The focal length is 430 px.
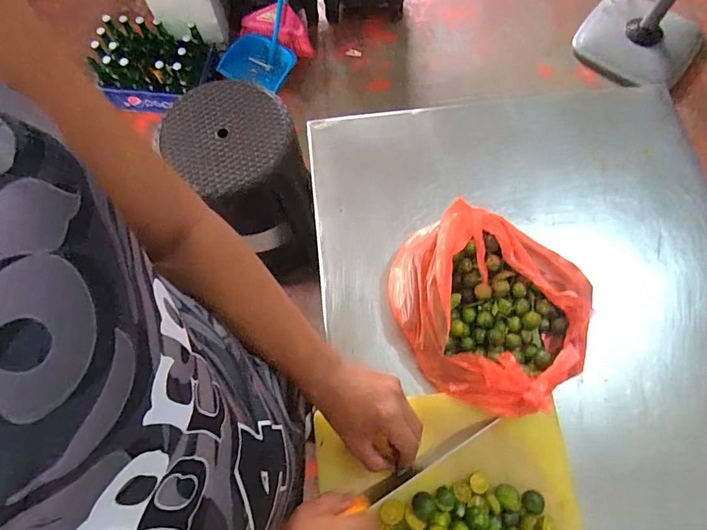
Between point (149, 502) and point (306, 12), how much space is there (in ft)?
6.671

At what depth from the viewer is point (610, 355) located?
0.593 m

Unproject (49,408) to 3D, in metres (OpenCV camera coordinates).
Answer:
(-0.105, 0.050, 0.150)

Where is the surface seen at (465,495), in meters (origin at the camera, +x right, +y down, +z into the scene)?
(0.133, 0.272, 0.511)

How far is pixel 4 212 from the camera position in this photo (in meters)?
0.145

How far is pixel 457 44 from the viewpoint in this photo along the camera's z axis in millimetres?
1712

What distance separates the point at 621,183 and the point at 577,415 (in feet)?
1.139

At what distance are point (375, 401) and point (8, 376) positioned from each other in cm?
37.1

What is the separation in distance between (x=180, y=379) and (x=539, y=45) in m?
1.931

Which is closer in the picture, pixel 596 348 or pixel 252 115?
pixel 596 348

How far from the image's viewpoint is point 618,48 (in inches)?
63.07

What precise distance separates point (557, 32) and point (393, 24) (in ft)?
2.157

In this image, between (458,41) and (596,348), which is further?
(458,41)

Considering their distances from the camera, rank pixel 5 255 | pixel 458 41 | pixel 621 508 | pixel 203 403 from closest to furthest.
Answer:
pixel 5 255
pixel 203 403
pixel 621 508
pixel 458 41

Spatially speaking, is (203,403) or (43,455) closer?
(43,455)

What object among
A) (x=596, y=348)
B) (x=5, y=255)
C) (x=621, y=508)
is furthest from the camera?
(x=596, y=348)

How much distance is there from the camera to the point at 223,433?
0.827 ft

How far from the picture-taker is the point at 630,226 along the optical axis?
62.9cm

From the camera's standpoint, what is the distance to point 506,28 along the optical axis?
173.8 centimetres

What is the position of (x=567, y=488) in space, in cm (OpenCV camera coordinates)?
(25.2, 26.3, 50.9)

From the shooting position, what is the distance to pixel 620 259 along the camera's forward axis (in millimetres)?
618

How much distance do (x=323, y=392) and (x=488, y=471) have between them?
0.237 metres

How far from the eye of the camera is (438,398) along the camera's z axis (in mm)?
549
